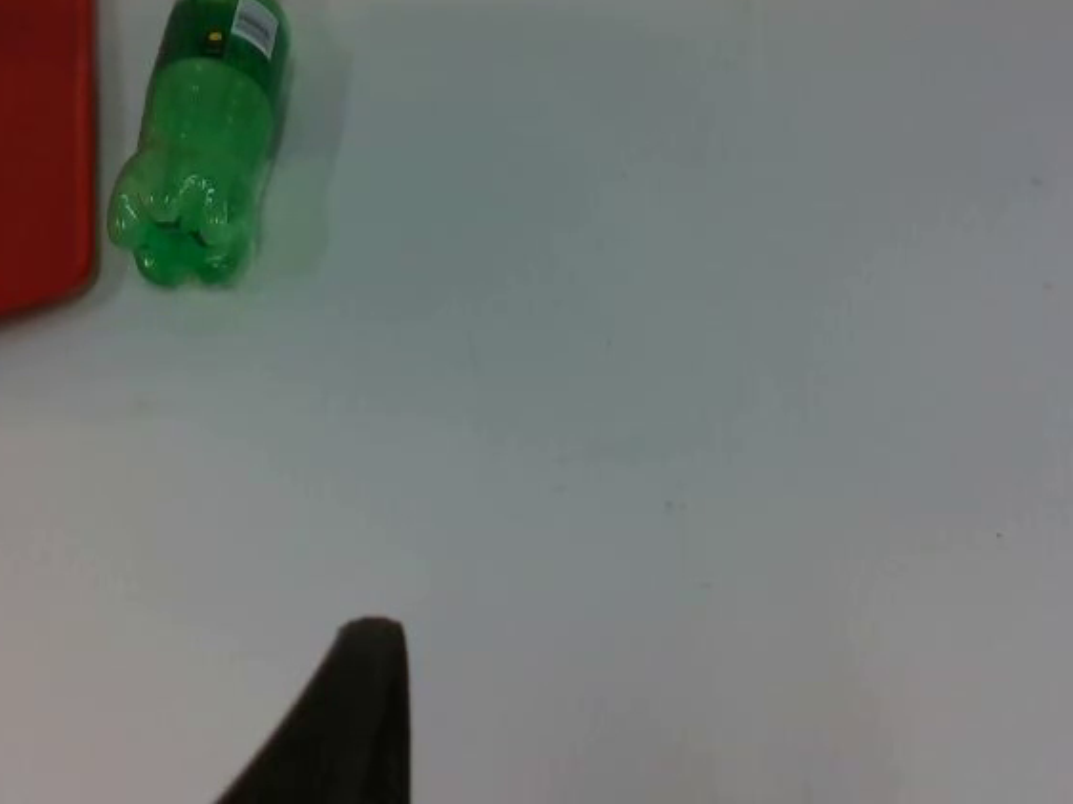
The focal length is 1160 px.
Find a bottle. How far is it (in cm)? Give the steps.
Pixel: (184, 201)
Edge pixels: (149, 89), (277, 130)
Apparent span = sqrt((277 - 149)^2 + (130 - 89)^2) = 134 px
True span: about 6.0 cm
Distance from the camera = focal length * true span / apparent span = 1160 * 6.0 / 134 = 51.9 cm
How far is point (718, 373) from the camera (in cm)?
48.9
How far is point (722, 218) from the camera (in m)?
0.550
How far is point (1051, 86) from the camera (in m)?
0.613
